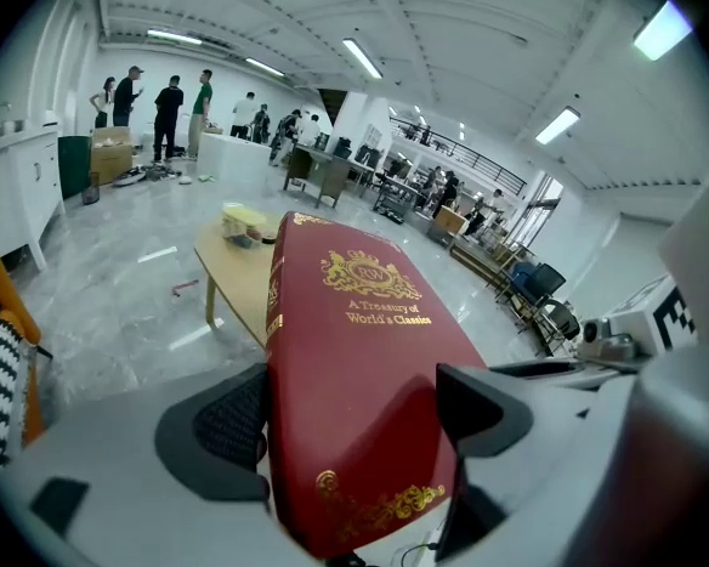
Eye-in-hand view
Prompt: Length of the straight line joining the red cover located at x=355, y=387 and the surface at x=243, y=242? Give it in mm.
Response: About 504 millimeters apart.

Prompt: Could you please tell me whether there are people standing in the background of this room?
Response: Yes, several people are standing in the background.

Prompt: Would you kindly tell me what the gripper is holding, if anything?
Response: The gripper is holding a thick red book with gold lettering and decoration.

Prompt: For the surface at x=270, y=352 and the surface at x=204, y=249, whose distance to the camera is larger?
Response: The surface at x=204, y=249, it's more distant.

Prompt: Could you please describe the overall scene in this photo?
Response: The photo shows a large, bright indoor space with white walls, a shiny grey floor and strip lights on the ceiling, seen through a wide-angle lens. A gripper is in the foreground in front of a light wooden table. Further back there are people, desks, chairs, cardboard boxes and an upper level with a railing.

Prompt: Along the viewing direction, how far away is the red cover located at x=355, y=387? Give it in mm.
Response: 93 millimeters or so.

